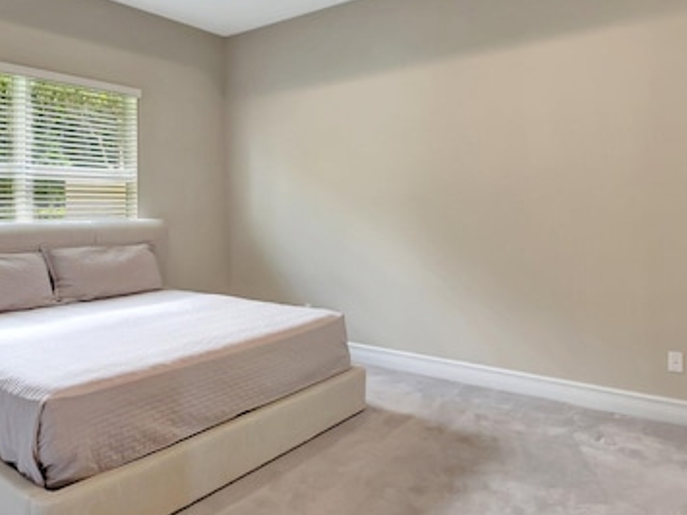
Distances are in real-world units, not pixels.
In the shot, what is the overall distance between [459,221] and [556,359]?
41.7 inches

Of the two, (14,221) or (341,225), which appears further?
(341,225)

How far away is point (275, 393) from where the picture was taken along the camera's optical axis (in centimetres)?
271

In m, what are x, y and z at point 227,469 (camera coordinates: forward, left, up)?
(2.42, 0.51, -0.90)

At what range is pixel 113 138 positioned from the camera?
426 cm

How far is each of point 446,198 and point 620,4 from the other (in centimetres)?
157

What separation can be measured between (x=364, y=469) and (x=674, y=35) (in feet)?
9.19

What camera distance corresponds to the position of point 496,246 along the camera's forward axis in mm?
3678

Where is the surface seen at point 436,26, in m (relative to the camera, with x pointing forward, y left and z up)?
(3.76, -0.66, 1.65)

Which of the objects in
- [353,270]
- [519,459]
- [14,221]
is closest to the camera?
[519,459]

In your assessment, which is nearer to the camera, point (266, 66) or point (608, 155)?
point (608, 155)

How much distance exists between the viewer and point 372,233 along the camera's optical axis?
4263mm

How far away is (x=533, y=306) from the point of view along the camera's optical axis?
3.57 meters

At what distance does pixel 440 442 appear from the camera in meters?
2.92

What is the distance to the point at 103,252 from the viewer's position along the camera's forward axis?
152 inches

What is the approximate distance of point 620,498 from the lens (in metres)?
2.41

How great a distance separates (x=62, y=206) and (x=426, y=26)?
301 centimetres

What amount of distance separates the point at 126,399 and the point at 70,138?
2.71 metres

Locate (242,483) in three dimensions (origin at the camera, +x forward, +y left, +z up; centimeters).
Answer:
(247, 45, -97)

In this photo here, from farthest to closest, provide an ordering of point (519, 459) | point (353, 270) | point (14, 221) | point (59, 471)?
point (353, 270) → point (14, 221) → point (519, 459) → point (59, 471)

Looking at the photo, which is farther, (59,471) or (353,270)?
(353,270)

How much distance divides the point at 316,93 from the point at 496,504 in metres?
3.28

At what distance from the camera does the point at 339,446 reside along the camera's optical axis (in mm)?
2854
